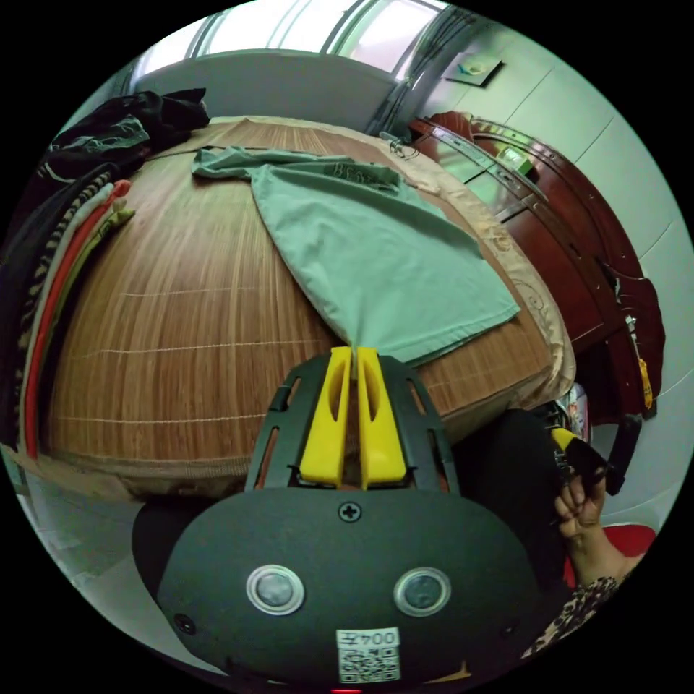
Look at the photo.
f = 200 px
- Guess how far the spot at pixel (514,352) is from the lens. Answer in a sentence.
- The distance between the camera and the spot at pixel (514,352) comes out to 14.7in.
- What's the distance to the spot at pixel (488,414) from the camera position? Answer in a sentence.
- From where the picture was taken, the spot at pixel (488,414) is about 12.0in away.
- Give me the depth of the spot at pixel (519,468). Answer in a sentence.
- In this image, the depth of the spot at pixel (519,468) is roughly 9.5in.
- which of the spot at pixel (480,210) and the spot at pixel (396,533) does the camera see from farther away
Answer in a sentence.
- Given the spot at pixel (480,210) and the spot at pixel (396,533), the farther one from the lens is the spot at pixel (480,210).
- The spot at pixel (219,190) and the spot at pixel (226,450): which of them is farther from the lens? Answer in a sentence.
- Of the spot at pixel (219,190) and the spot at pixel (226,450), the one farther from the camera is the spot at pixel (219,190).
